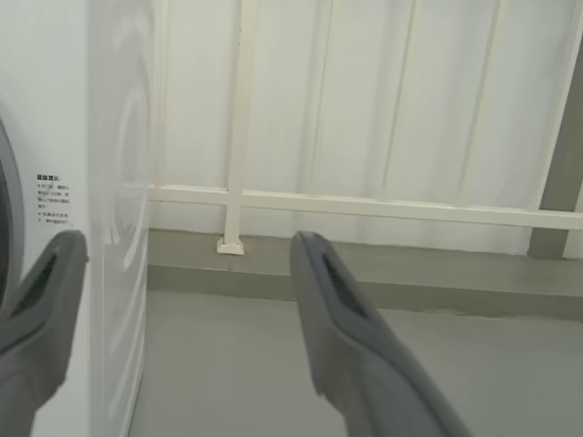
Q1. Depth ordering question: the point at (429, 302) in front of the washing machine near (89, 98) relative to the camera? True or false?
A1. False

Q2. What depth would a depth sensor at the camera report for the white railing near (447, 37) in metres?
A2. 1.46 meters

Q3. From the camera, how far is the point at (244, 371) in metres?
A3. 1.06 meters

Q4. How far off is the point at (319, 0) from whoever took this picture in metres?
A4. 1.39 meters

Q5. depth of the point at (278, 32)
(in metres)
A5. 1.40 meters

